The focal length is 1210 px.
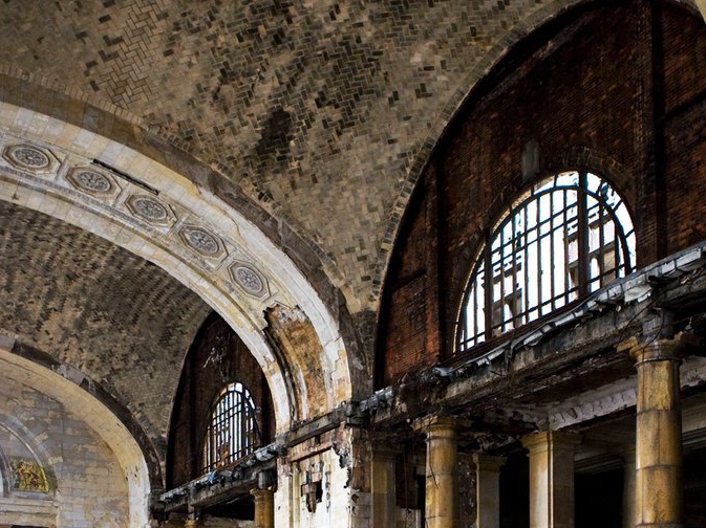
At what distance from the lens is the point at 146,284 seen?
2673 cm

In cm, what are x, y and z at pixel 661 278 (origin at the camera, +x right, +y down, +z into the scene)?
(351, 16, 1378)

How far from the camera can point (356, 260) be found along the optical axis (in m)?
21.2

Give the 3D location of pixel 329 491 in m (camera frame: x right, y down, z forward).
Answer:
(-0.41, 4.02, 21.22)

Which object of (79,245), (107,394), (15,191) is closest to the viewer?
(15,191)

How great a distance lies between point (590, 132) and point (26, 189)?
10178mm

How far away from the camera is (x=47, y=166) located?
20.6m

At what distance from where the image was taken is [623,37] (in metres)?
15.8

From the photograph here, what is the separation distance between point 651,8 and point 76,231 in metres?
13.3

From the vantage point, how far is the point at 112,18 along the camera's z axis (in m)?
17.9

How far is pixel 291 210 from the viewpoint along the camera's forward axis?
20941 millimetres

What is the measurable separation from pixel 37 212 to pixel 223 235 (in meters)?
4.33

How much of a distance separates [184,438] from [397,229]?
11147mm

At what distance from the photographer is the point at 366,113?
65.0 feet

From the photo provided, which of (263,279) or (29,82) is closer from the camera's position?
(29,82)

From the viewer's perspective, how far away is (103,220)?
2192cm

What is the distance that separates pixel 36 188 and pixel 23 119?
2365 millimetres

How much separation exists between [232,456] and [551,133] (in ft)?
41.5

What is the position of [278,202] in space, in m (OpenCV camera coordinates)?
(-1.28, -1.05, 20.87)

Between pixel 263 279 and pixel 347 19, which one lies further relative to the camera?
pixel 263 279

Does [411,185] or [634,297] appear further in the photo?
[411,185]

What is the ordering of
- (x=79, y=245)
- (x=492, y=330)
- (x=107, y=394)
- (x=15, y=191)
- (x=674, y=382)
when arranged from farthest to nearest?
(x=107, y=394) → (x=79, y=245) → (x=15, y=191) → (x=492, y=330) → (x=674, y=382)

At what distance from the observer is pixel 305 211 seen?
68.8 feet
